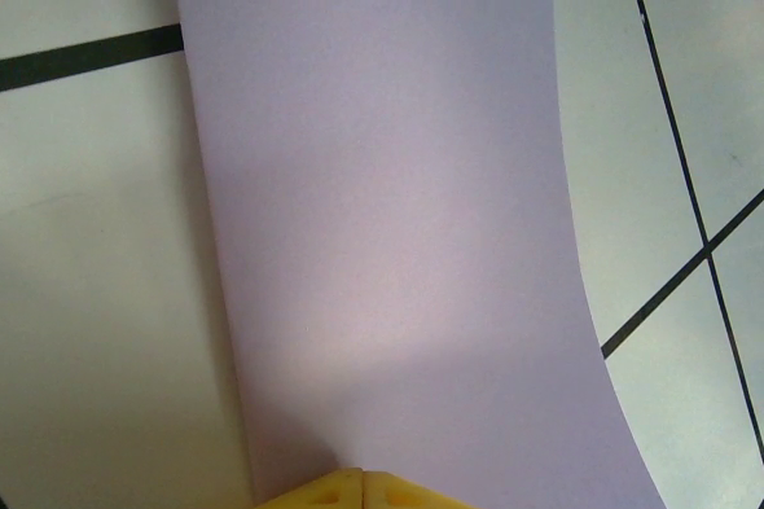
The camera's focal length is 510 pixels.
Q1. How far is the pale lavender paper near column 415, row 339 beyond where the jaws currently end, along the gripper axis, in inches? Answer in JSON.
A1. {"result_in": 0.8}

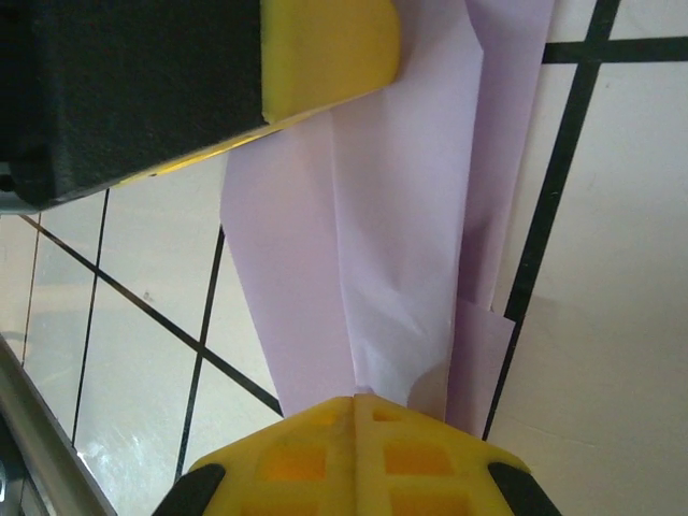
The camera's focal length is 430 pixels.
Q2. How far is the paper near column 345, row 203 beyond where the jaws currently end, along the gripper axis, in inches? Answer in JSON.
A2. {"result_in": 1.4}

